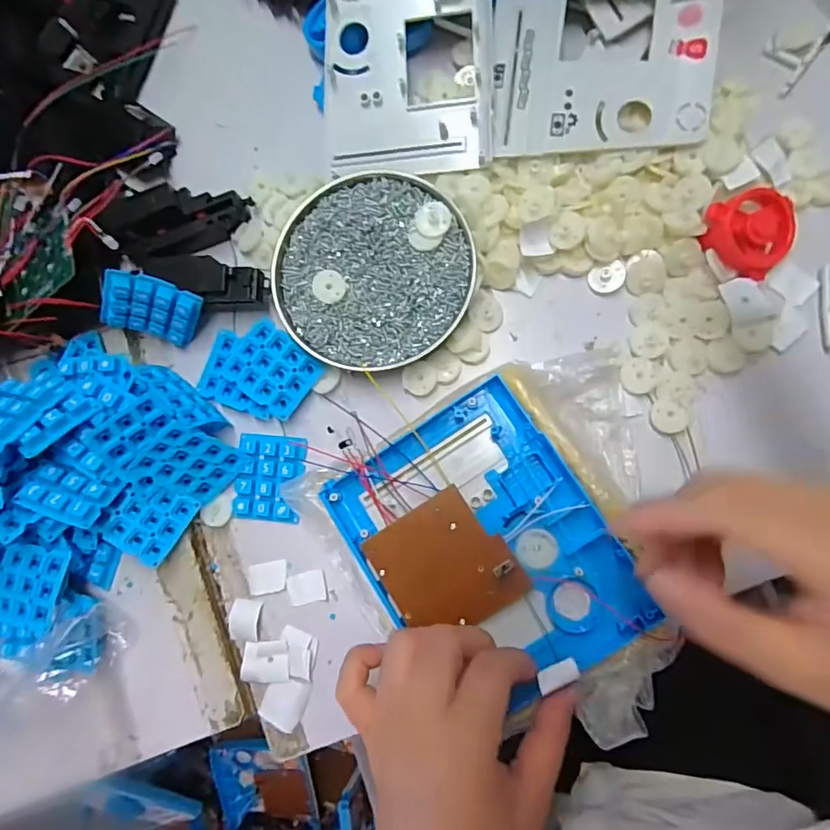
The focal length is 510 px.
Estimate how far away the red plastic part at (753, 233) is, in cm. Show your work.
Endpoints: (698, 237), (795, 237)
Real size ≈ 6.0 cm
Size in pixels = 795 - 698 = 97 px
Distance = focal length × real size / size in pixels = 510 × 6.0 / 97 = 31.5 cm
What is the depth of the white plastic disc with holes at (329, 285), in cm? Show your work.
Endpoints: (311, 287), (348, 287)
Real size ≈ 2.6 cm
Size in pixels = 348 - 311 = 37 px
Distance = focal length × real size / size in pixels = 510 × 2.6 / 37 = 35.8 cm
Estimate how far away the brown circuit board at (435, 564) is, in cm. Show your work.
Endpoints: (409, 511), (482, 622)
Real size ≈ 7.8 cm
Size in pixels = √((482 - 409)² + (622 - 511)²) = 133 px
Distance = focal length × real size / size in pixels = 510 × 7.8 / 133 = 29.9 cm
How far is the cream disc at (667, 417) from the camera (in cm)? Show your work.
Endpoints: (649, 417), (689, 417)
Real size ≈ 2.6 cm
Size in pixels = 689 - 649 = 40 px
Distance = focal length × real size / size in pixels = 510 × 2.6 / 40 = 33.1 cm
